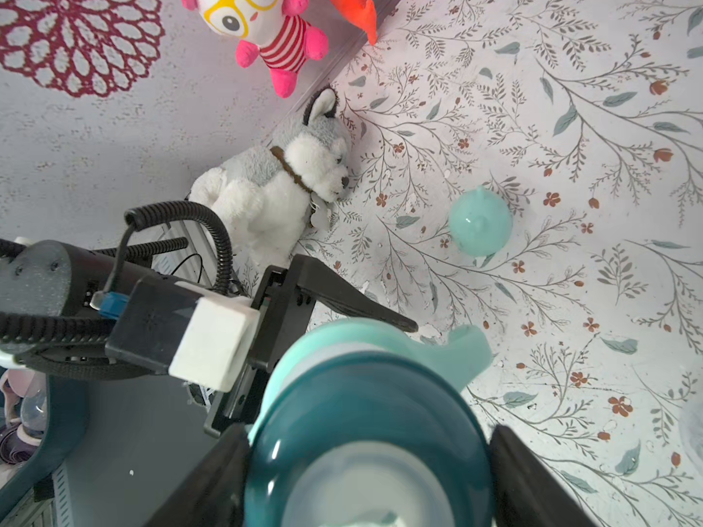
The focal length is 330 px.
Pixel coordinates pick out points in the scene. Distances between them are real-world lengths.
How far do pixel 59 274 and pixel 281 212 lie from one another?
0.921 ft

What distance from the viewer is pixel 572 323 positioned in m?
0.313

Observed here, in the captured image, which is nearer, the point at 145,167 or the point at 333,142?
the point at 333,142

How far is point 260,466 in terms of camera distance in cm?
8.0

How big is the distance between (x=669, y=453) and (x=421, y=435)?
0.327 meters

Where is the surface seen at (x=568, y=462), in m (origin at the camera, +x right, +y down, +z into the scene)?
(0.199, 0.169, 0.289)

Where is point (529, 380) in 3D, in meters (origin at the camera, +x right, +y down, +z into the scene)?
(0.179, 0.109, 0.319)

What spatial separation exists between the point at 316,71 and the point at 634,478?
2.076 ft

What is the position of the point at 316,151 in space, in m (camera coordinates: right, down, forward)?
(-0.043, -0.134, 0.420)

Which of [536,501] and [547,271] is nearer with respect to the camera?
[536,501]

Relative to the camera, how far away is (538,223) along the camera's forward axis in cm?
35.0

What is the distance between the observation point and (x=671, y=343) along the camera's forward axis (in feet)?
0.897

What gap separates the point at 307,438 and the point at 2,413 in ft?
3.173

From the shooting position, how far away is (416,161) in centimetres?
44.2

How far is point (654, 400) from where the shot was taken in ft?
0.887

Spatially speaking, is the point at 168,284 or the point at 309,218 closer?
the point at 168,284

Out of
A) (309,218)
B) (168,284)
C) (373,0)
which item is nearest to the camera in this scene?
(168,284)

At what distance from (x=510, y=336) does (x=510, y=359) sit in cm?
2.2

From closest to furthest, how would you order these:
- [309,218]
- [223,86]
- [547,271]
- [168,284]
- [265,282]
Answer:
1. [168,284]
2. [265,282]
3. [547,271]
4. [309,218]
5. [223,86]

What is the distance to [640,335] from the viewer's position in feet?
0.935

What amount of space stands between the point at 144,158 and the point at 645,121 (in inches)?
28.02

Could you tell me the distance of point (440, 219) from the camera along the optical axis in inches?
15.99

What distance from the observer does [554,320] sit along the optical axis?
12.63 inches
